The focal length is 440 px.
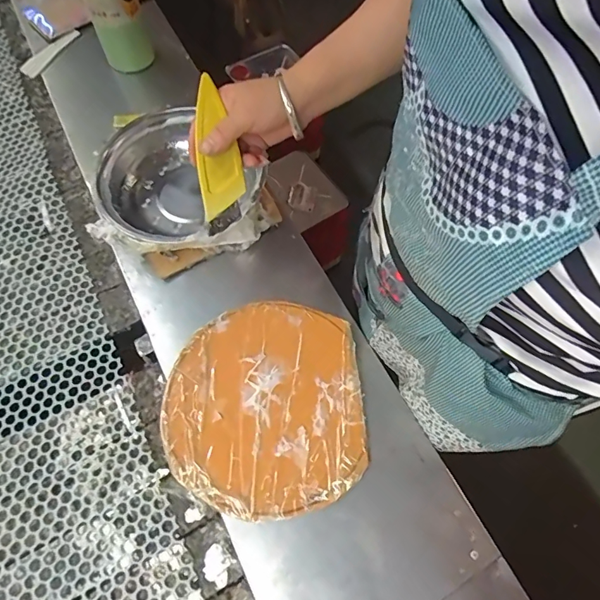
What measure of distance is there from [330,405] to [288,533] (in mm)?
140

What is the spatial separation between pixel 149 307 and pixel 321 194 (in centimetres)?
73.0

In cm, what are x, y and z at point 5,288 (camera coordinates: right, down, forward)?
(-40.6, -1.6, 62.0)

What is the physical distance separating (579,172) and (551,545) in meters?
1.32

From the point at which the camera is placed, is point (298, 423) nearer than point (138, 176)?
Yes

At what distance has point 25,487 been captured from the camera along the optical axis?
1.694 feet

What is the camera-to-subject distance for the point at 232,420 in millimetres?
513

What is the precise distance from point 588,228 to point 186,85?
0.97 m

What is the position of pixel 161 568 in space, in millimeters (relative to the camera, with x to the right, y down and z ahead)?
(-148, 287, 479)

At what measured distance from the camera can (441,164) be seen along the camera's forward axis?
0.27 metres

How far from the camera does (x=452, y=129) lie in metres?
0.25

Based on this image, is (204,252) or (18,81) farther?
(18,81)

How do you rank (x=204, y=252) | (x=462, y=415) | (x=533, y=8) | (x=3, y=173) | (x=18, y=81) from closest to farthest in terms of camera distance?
1. (x=533, y=8)
2. (x=462, y=415)
3. (x=204, y=252)
4. (x=3, y=173)
5. (x=18, y=81)

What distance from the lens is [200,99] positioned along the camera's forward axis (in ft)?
1.43

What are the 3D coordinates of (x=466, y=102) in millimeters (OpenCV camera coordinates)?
(91, -109, 236)

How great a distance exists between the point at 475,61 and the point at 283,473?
0.42m

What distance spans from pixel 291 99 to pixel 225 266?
277mm

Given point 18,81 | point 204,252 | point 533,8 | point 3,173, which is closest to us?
point 533,8

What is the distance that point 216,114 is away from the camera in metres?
0.45

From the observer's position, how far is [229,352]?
54.0cm

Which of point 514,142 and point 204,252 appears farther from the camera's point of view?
point 204,252

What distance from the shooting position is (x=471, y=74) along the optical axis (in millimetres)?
230

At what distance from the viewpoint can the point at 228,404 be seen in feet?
1.71
